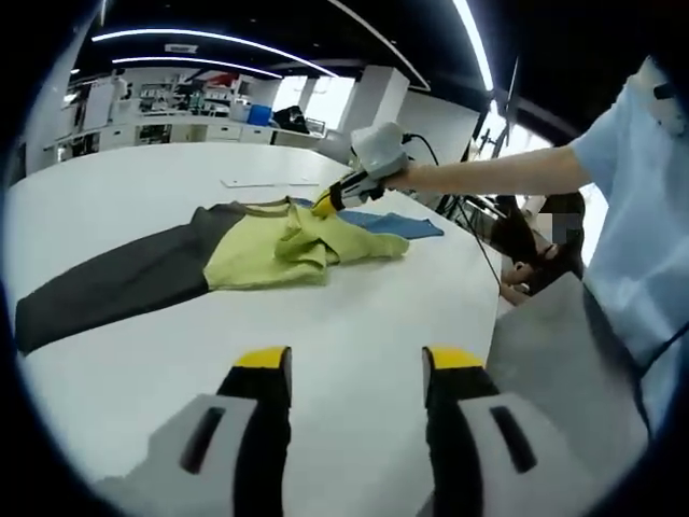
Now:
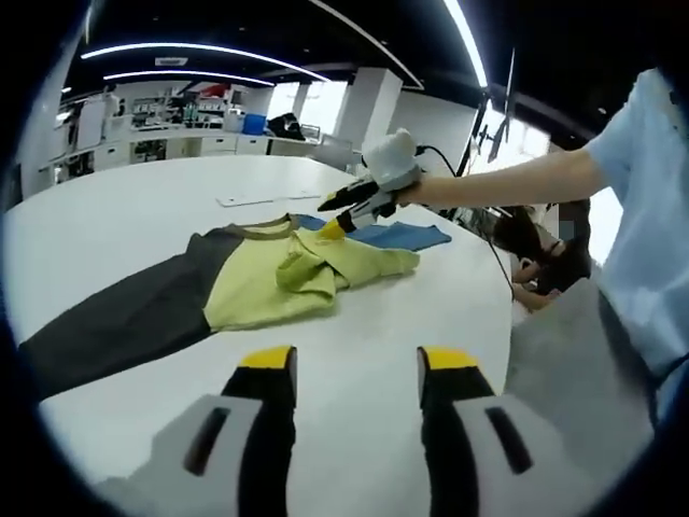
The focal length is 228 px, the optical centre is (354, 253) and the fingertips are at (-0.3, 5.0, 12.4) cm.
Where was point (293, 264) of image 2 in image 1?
[291, 239]
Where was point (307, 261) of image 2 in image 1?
[303, 237]
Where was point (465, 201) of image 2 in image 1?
[449, 188]
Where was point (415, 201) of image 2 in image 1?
[402, 187]
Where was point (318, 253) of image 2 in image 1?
[312, 230]
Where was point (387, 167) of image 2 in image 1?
[375, 155]
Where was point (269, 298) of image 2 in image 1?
[265, 265]
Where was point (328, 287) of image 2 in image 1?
[320, 258]
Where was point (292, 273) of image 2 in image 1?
[288, 246]
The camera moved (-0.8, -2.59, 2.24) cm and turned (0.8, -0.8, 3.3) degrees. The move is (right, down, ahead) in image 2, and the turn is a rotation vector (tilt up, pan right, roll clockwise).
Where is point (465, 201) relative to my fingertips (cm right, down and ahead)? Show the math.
Match in image 1: (449, 188)
Lens distortion: too large to triangulate
Depth: about 28.7 cm
Right of the camera: about 15.5 cm
Down from the camera: about -7.2 cm
Offset = (right, down, depth) - fingertips = (15.5, -7.2, 28.7) - (-0.3, 5.0, 12.4) = (15.8, -12.2, 16.3) cm
Between the fingers? no
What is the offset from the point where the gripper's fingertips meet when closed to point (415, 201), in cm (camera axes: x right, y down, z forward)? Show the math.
Match in image 1: (402, 187)
Lens distortion: too large to triangulate
Depth: about 31.1 cm
Right of the camera: about 8.6 cm
Down from the camera: about -7.3 cm
Offset = (right, down, depth) - fingertips = (8.6, -7.3, 31.1) - (-0.3, 5.0, 12.4) = (8.9, -12.3, 18.7) cm
Between the fingers? no
